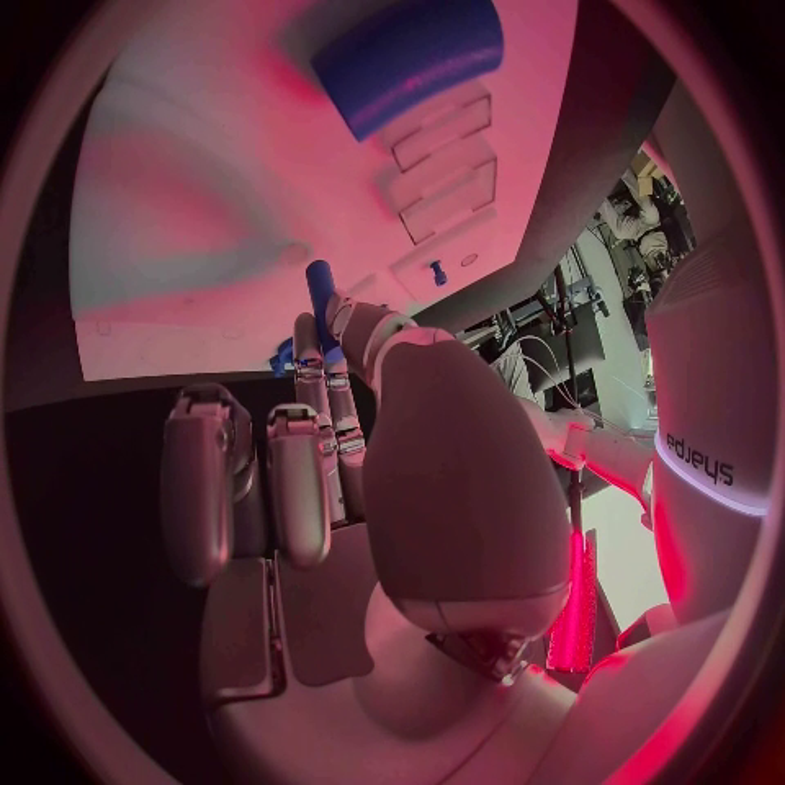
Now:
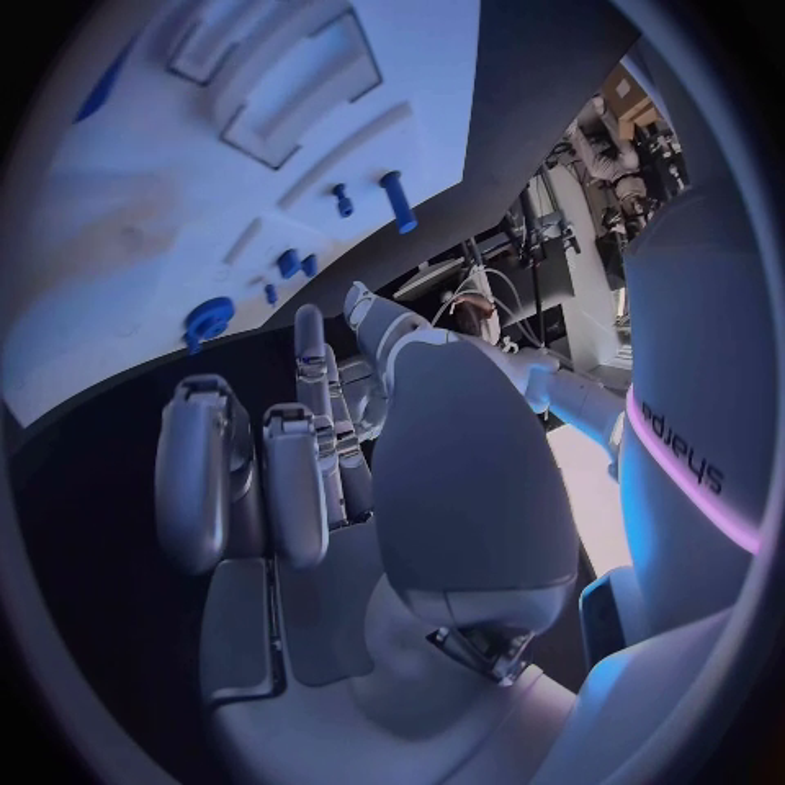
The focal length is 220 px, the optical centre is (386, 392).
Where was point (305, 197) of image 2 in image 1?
[411, 266]
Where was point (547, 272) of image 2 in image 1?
[578, 338]
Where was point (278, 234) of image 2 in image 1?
[383, 290]
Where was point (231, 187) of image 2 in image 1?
[369, 245]
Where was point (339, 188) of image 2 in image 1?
[437, 264]
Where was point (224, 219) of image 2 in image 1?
[352, 268]
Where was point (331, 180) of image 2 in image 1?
[433, 257]
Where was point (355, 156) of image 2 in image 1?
[454, 242]
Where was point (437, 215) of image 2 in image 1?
[489, 287]
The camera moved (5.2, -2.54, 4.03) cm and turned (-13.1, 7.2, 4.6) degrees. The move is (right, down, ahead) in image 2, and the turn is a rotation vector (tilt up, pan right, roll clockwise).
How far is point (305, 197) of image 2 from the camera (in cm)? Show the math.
Match in image 1: (411, 266)
Lens distortion: too large to triangulate
Estimated depth: about 13.3 cm
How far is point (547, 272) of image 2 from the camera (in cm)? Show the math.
Match in image 1: (578, 338)
Lens distortion: too large to triangulate
Estimated depth: about 112.5 cm
